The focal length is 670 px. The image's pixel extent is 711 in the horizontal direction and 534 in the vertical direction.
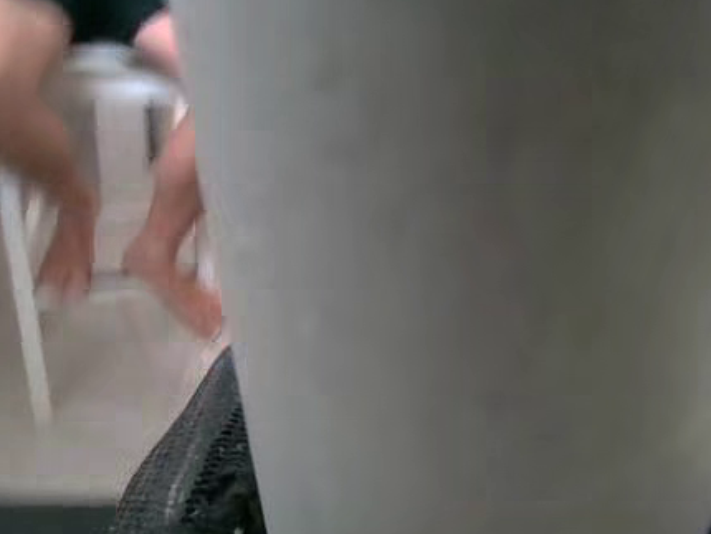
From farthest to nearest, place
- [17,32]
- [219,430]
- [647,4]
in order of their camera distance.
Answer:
[17,32]
[219,430]
[647,4]

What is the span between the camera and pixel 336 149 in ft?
0.155

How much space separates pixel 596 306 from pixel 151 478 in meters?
0.044

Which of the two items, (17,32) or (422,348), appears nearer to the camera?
(422,348)

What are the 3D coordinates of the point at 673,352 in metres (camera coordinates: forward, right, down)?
(0.052, 0.025, 0.007)

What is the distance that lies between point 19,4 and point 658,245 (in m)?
1.073

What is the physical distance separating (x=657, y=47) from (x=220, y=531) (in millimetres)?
52

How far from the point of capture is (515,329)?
0.050m

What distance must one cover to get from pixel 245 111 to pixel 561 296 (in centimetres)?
2.7

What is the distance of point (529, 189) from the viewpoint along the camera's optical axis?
45 mm

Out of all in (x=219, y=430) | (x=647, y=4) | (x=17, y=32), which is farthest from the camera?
(x=17, y=32)

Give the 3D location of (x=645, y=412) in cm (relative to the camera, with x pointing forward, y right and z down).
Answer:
(5.4, 2.4, 1.2)

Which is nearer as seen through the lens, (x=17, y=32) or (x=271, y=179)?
(x=271, y=179)

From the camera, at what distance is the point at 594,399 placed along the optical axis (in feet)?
0.174

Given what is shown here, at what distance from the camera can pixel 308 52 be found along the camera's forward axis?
45 millimetres

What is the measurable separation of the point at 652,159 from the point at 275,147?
2.6 centimetres

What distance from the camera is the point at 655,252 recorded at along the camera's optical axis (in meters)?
0.047

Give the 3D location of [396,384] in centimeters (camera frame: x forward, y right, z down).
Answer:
(5.5, 0.3, 1.0)

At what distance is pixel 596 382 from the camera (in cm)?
5.2

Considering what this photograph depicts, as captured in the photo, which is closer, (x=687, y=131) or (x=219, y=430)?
(x=687, y=131)

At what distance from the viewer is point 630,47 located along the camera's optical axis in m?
0.040

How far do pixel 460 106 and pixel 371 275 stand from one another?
14 mm

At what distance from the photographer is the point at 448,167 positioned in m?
0.045
